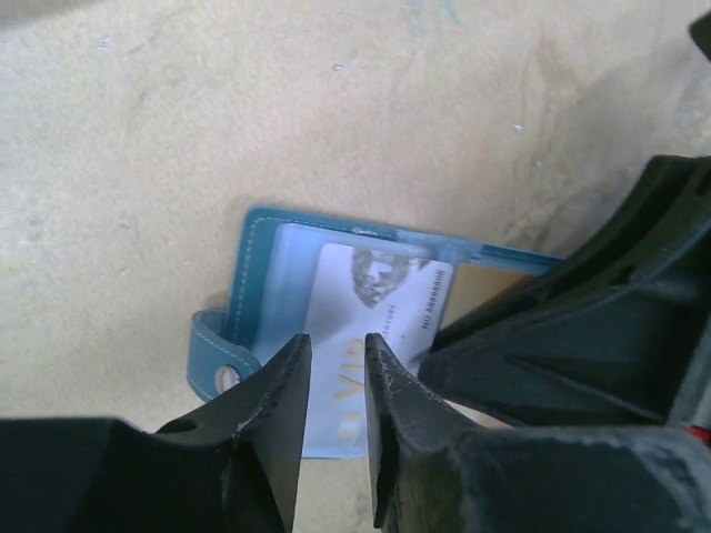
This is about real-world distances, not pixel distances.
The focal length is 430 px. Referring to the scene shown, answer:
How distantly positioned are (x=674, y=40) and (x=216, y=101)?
201 millimetres

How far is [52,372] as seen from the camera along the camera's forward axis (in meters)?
0.147

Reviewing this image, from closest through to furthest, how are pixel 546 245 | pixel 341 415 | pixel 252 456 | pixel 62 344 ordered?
1. pixel 252 456
2. pixel 62 344
3. pixel 341 415
4. pixel 546 245

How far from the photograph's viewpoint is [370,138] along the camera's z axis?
0.160m

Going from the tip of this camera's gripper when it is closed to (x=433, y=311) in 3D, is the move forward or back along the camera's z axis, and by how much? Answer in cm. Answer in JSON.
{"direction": "forward", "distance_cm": 2.8}

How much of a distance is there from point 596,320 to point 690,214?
0.133 ft

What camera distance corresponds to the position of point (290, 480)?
0.098 metres

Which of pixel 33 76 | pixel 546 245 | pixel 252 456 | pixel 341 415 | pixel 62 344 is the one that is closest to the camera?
pixel 252 456

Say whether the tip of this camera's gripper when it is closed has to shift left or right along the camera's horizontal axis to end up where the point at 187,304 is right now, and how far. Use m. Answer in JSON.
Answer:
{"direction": "left", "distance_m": 0.054}

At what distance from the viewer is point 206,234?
0.493ft

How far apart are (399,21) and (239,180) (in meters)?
0.080

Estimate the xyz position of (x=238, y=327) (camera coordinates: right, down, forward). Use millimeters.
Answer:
(-44, 20, 154)

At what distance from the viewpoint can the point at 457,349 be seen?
0.539ft

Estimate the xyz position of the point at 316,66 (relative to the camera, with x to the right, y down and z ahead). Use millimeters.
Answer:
(-15, -70, 147)

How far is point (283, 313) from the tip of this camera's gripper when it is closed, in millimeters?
24

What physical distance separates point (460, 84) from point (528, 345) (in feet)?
0.331

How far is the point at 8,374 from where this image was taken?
5.60 inches

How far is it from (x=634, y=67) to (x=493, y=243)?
0.100 meters

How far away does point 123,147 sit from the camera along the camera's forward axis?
135mm

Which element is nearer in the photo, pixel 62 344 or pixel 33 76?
pixel 33 76

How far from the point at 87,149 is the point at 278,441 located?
0.110 metres

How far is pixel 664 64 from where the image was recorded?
194mm

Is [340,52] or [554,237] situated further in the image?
[554,237]

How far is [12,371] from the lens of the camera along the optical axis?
14.2 centimetres

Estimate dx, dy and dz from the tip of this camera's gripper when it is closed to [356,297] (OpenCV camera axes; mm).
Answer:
(6, -15, 16)

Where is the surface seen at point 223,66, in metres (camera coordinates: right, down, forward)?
(-0.044, -0.066, 0.138)

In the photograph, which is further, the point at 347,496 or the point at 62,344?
the point at 347,496
